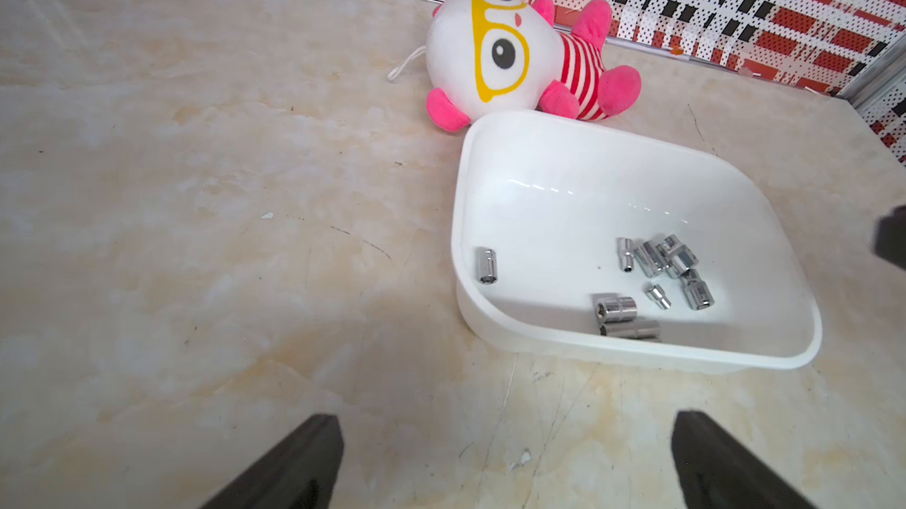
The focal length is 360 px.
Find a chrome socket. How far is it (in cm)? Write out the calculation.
Position in the image: (614, 308)
Opposite edges: (595, 313), (636, 307)
Size in the image = √((636 − 595)² + (313 − 307)²) = 41 px
Physical size ≈ 3.3 cm
Depth = focal length × physical size ÷ size in the image = 360 × 3.3 ÷ 41 = 29.0 cm
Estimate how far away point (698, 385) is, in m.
0.260
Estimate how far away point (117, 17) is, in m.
0.307
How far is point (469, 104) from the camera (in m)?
0.298
